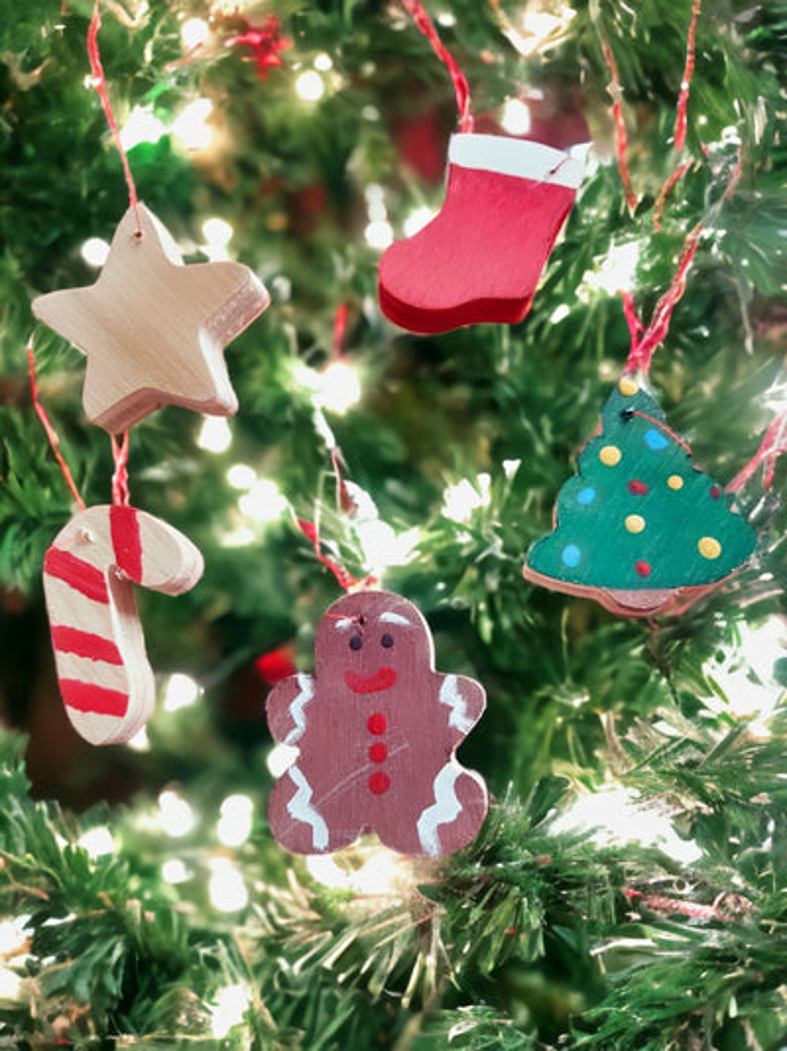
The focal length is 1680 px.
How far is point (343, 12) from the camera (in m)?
0.578
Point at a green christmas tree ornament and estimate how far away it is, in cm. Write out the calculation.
Pixel: (640, 518)
Edge pixels: (632, 374), (642, 615)
Apparent size = sqrt((642 - 632)^2 + (615 - 374)^2) = 241 px
Real size ≈ 6.9 cm
Depth = focal length * real size / apparent size = 1680 * 6.9 / 241 = 48.1 cm
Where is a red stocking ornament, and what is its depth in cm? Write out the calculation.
Pixel: (481, 237)
Edge pixels: (408, 327), (551, 148)
Apparent size = sqrt((551 - 408)^2 + (327 - 148)^2) = 229 px
Real size ≈ 6.6 cm
Depth = focal length * real size / apparent size = 1680 * 6.6 / 229 = 48.4 cm
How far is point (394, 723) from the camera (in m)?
0.489
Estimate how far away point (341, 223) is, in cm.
65.6
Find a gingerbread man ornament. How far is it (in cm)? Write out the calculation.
Pixel: (376, 737)
Edge pixels: (368, 591), (386, 845)
Apparent size = sqrt((386 - 368)^2 + (845 - 591)^2) = 255 px
Real size ≈ 7.4 cm
Depth = focal length * real size / apparent size = 1680 * 7.4 / 255 = 48.8 cm
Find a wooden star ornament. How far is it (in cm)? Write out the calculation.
Pixel: (154, 325)
Edge pixels: (83, 402), (217, 262)
Apparent size = sqrt((217 - 83)^2 + (402 - 262)^2) = 194 px
Real size ≈ 5.7 cm
Depth = focal length * real size / apparent size = 1680 * 5.7 / 194 = 49.4 cm
